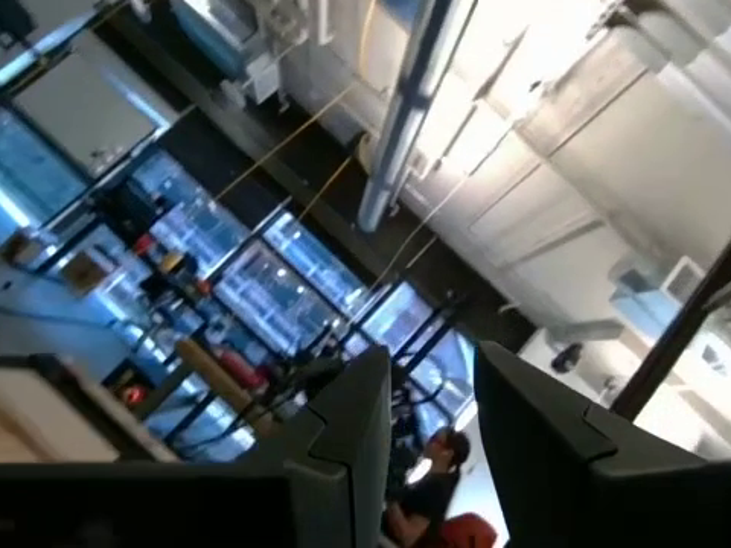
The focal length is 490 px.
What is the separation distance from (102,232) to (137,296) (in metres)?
0.743

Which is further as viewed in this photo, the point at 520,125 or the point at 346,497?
the point at 520,125

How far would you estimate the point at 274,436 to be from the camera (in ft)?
0.218

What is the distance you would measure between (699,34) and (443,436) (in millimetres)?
2093

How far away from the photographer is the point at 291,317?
4.842m

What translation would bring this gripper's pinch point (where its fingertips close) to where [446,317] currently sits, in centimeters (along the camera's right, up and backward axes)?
(82.3, -42.4, -490.0)

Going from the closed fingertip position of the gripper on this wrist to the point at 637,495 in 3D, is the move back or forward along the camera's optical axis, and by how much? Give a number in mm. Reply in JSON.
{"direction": "back", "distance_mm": 61}

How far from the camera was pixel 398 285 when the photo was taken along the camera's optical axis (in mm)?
5089

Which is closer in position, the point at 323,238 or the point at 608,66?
the point at 608,66

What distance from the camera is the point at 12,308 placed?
3549 millimetres

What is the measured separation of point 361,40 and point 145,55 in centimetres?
250.6

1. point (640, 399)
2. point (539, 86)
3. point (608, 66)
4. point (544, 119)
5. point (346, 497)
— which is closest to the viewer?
point (346, 497)

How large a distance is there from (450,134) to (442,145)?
0.178 metres

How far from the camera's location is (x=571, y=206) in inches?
134.14

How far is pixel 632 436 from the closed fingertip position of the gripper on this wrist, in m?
0.050

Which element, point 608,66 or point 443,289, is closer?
point 608,66

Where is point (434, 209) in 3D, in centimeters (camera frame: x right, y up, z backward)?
(70.3, 64.9, -495.3)

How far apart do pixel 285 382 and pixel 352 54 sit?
281.6 cm

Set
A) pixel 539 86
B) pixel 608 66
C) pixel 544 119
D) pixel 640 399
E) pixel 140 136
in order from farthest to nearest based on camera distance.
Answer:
pixel 140 136
pixel 544 119
pixel 539 86
pixel 608 66
pixel 640 399

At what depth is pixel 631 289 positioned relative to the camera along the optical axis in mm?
3319

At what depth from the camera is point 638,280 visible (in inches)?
128.36

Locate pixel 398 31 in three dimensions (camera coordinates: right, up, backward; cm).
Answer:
(22.8, 165.9, -336.9)

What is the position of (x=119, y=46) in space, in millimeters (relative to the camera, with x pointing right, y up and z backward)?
(-2403, 2230, -4923)

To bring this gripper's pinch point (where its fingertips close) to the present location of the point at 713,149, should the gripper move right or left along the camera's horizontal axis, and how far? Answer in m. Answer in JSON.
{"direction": "right", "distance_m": 1.686}

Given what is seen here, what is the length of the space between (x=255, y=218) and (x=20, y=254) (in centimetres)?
203.4

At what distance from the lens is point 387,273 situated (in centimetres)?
506.2

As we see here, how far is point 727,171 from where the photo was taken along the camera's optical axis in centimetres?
235.0
